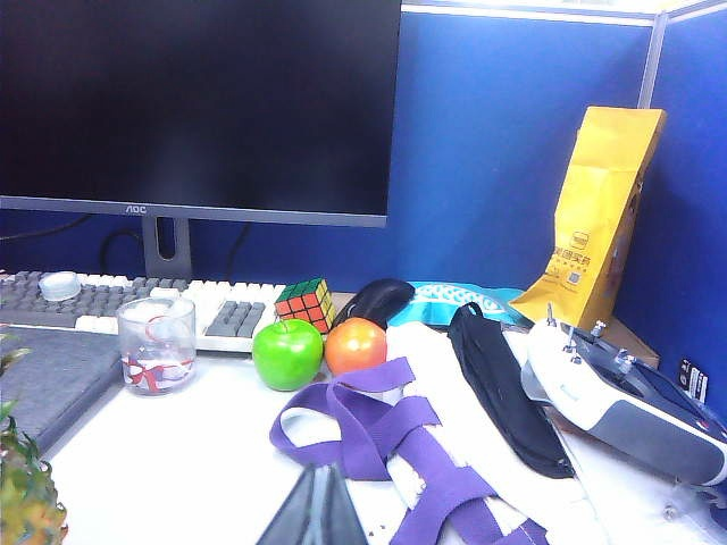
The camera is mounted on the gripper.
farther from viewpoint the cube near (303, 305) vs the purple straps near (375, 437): The cube
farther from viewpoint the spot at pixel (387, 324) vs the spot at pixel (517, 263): The spot at pixel (517, 263)
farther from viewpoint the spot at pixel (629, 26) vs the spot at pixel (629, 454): The spot at pixel (629, 26)
